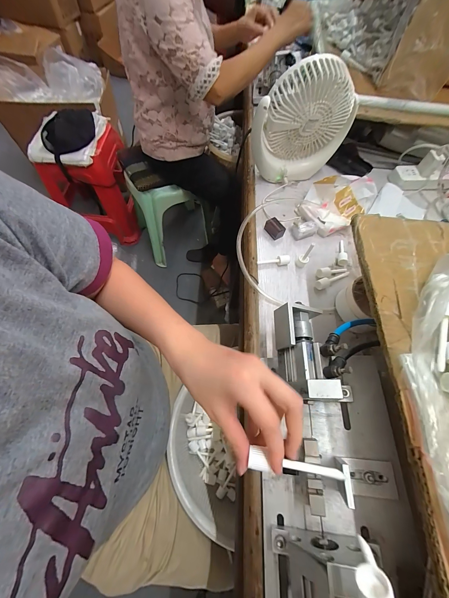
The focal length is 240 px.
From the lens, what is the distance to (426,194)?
59.2 cm

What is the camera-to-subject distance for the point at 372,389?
1.066 feet

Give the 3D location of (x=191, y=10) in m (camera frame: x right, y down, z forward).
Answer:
(-0.073, -0.633, 0.525)

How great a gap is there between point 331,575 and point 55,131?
1.368 m

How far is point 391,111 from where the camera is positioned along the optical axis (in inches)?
20.47

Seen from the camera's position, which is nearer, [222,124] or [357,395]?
[357,395]

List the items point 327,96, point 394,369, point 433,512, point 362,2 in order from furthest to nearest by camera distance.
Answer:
point 362,2
point 327,96
point 394,369
point 433,512

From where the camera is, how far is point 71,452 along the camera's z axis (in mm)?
185

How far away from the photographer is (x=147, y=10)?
1.716 ft

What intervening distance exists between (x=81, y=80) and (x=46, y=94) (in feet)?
0.908

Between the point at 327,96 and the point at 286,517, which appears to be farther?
the point at 327,96

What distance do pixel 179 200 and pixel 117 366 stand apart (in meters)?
0.854

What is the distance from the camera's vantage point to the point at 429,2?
435 mm

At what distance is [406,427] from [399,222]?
10.92 inches

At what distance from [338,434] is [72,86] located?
1675 mm

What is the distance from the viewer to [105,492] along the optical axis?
0.215 m

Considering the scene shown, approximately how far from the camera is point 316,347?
306 mm

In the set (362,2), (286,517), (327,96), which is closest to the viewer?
(286,517)

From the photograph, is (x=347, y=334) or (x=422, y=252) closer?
(x=422, y=252)

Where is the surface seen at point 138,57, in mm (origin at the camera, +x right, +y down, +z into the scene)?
(-225, -638, 630)

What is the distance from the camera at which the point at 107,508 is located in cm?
21.7

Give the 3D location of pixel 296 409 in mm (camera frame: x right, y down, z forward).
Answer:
(60, 92, 200)

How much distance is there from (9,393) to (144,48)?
82.8 cm
